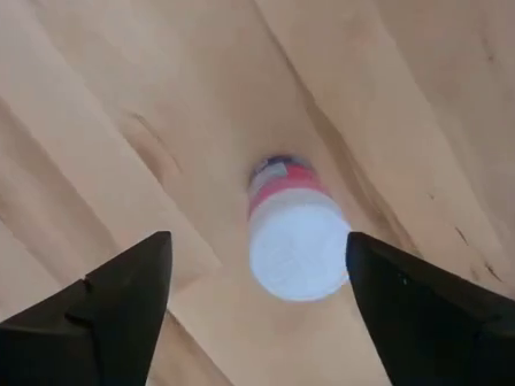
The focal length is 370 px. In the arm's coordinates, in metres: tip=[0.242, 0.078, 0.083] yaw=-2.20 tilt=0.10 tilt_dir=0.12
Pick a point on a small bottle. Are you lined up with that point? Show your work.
Small bottle: at (294, 242)
Going straight down, the gripper lands at: (263, 215)
Offset right in the picture: about 0.011 m
Offset up in the picture: about -0.009 m
Picture right, in the arm's axes = (cos(yaw), sin(yaw)) = (cos(-2.20), sin(-2.20)) = (-0.589, -0.808)
Picture up, in the arm's axes = (-sin(yaw), cos(yaw)) = (0.808, -0.589)
Move = offset right * picture right + offset up * picture up = 0.011 * (-0.589, -0.808) + (-0.009) * (0.808, -0.589) = (-0.014, -0.004) m
New position = tip + move = (0.242, 0.078) + (-0.014, -0.004) = (0.228, 0.074) m
Distance to move = sqrt((-0.014)^2 + (-0.004)^2) = 0.015 m
Lined up (within 0.02 m)? 0.015 < 0.02, so yes
